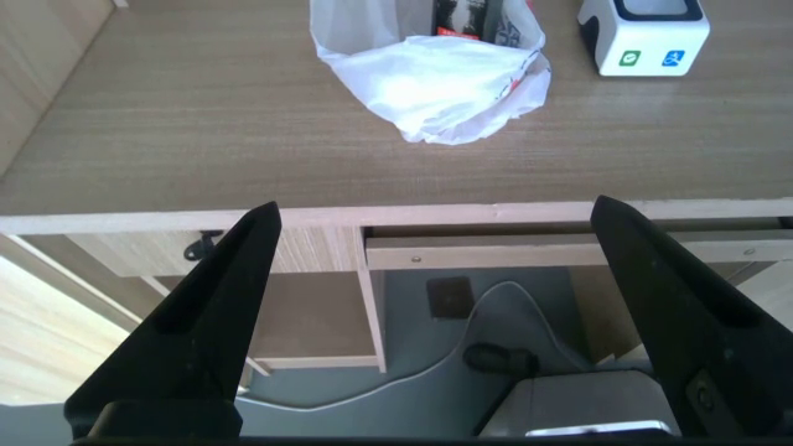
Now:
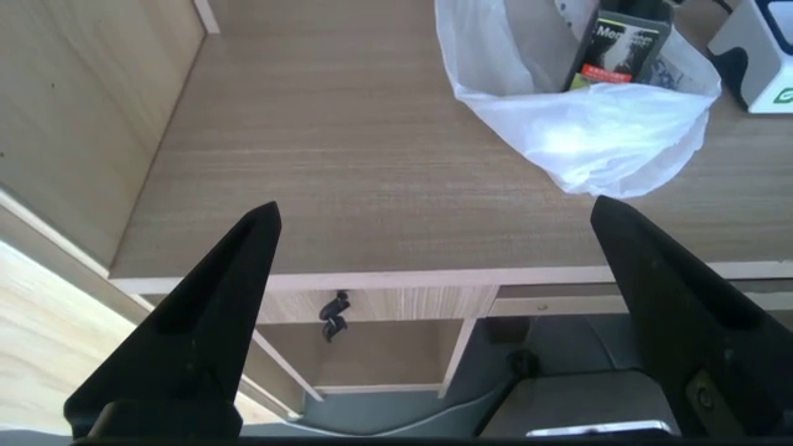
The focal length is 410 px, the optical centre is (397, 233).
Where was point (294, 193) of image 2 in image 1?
[165, 145]
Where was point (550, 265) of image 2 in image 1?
[382, 204]
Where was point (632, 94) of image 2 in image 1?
[445, 45]
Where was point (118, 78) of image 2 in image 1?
out of view
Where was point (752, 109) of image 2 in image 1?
[602, 72]
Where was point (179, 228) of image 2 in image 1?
[53, 175]
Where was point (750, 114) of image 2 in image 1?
[602, 77]
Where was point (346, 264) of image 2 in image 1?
[196, 203]
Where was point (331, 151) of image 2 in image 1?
[207, 110]
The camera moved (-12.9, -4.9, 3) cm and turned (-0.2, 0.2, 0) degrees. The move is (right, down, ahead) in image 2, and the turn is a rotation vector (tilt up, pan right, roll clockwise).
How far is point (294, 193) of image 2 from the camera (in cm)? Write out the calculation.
In image 1: (165, 145)
Lens distortion: small
Corrected for the turn = (165, 145) rotated by (0.2, -0.2, 0) degrees = (163, 143)
Parallax in x = 163 - 294 = -131 px
Pixels from centre = 163 - 397 = -234 px
Depth = (focal length * move right - pixels from centre * move ahead) / parallax = (410 * (-12.9) - (-234) * 3) / (-131) = (-5289 - (-702)) / (-131) = -4587 / (-131) = 35.0 cm
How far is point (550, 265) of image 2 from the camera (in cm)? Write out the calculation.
In image 1: (382, 204)
Lens distortion: small
Corrected for the turn = (382, 204) rotated by (0.2, -0.2, 0) degrees = (381, 203)
Parallax in x = 381 - 550 = -169 px
Pixels from centre = 381 - 397 = -16 px
Depth = (focal length * move right - pixels from centre * move ahead) / parallax = (410 * (-12.9) - (-16) * 3) / (-169) = (-5289 - (-48)) / (-169) = -5241 / (-169) = 31.0 cm
